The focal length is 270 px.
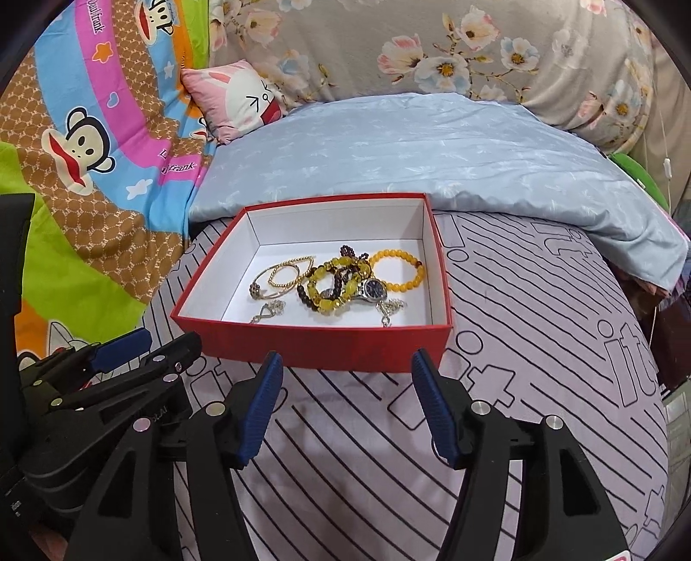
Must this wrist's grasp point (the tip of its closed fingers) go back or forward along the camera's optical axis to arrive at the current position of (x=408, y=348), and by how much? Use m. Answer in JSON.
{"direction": "forward", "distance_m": 0.049}

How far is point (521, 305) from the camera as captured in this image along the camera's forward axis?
0.23 m

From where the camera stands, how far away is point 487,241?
305 mm

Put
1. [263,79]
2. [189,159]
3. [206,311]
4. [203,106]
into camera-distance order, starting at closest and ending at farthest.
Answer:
[206,311]
[189,159]
[203,106]
[263,79]

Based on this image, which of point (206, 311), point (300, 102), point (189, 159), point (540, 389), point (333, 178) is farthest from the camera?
point (300, 102)

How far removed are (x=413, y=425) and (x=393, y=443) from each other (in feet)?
0.07

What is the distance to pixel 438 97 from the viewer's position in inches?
30.68

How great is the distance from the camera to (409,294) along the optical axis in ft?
0.87

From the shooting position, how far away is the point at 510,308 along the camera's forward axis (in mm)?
234

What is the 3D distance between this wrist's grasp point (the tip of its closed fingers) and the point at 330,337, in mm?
50

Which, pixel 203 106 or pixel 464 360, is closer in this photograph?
pixel 464 360

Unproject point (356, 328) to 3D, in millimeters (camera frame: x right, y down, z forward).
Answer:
(6, 24, 168)

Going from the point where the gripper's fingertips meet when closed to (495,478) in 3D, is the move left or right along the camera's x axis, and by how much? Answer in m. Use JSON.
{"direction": "right", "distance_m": 0.035}

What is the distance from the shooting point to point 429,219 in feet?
0.84

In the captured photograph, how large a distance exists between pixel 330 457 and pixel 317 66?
1.18 metres

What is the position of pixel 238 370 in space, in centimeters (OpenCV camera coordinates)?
(-10.2, 7.6, 23.1)

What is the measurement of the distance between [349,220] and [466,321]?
0.18 m

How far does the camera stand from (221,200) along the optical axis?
0.41 metres

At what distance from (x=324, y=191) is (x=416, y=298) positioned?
21.2 centimetres

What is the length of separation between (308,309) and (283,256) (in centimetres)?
10.2

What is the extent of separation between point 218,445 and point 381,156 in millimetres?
494

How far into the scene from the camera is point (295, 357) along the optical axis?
21.1 centimetres

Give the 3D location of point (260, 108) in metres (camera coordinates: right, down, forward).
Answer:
(-0.316, -0.665, 0.779)

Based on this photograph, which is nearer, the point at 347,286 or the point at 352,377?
the point at 352,377

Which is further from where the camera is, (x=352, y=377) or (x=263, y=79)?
(x=263, y=79)

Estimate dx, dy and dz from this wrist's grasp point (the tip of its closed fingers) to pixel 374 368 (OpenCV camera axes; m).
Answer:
(0.021, 0.026, 0.079)

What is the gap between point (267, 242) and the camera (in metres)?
0.36
